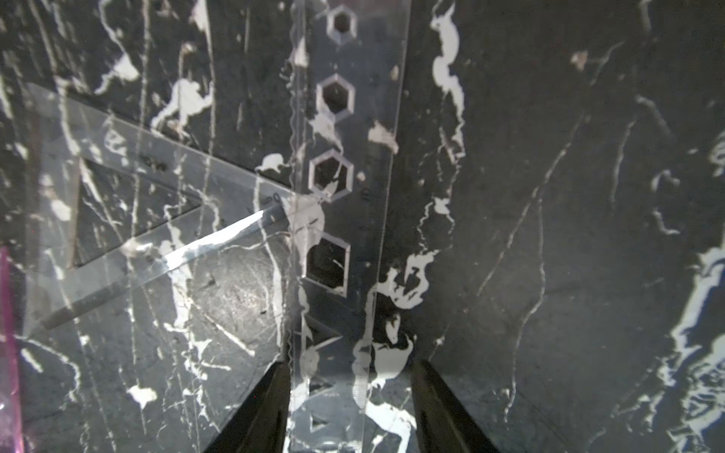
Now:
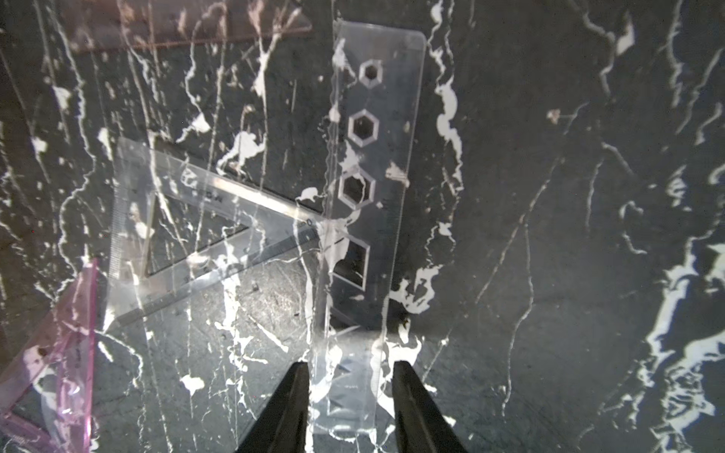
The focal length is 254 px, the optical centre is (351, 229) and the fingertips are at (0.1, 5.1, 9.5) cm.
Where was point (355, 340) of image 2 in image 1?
[334, 341]
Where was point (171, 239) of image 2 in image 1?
[101, 222]
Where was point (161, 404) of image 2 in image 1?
[106, 420]
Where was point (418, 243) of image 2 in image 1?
[409, 224]
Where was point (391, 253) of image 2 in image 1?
[377, 237]
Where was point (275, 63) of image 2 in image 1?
out of view
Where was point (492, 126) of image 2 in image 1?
[503, 73]
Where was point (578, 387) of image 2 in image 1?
[591, 388]
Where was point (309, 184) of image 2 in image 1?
[272, 149]
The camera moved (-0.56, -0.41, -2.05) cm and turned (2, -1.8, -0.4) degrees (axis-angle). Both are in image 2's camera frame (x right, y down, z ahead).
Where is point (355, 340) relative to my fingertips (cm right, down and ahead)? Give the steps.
Same point in image 1: (334, 341)
Lens distortion: small
Without the rotation = (334, 341) rotated by (-2, 1.8, 0.4) degrees = (341, 351)
Disparity in x = 341 − 355 = -14 px
Pixels from centre = 341 − 351 = -10 px
Depth = (focal length × move right − pixels from centre × move ahead) / disparity = (254 × (-0.56) − (-10) × (-2.05)) / (-14) = (-142.24 − 20.5) / (-14) = -162.74 / (-14) = 11.6 cm
Right of the camera ≈ 0.2 cm
Down from the camera ≈ 4.7 cm
Offset = (right, down, depth) − fingertips = (0.2, 4.7, 11.6) − (0.1, 5.1, 9.5) = (0.1, -0.4, 2.1) cm
Between the fingers? no
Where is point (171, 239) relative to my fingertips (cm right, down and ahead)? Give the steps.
Same point in image 1: (101, 222)
Lens distortion: small
Without the rotation = (101, 222) rotated by (-2, 1.8, 0.4) degrees = (116, 229)
Disparity in x = 116 − 171 = -55 px
Pixels from centre = 116 − 351 = -235 px
Depth = (focal length × move right − pixels from centre × move ahead) / disparity = (254 × (-0.56) − (-235) × (-2.05)) / (-55) = (-142.24 − 481.75) / (-55) = -623.99 / (-55) = 11.3 cm
Right of the camera = (x − centre x) × depth / focal length = (171 − 351) × 11.3 / 254 = -8.0 cm
Down from the camera = (y − centre y) × depth / focal length = (239 − 229) × 11.3 / 254 = 0.4 cm
Offset = (right, down, depth) − fingertips = (-8.0, 0.4, 11.3) − (0.1, 5.1, 9.5) = (-8.1, -4.7, 1.8) cm
Between the fingers? no
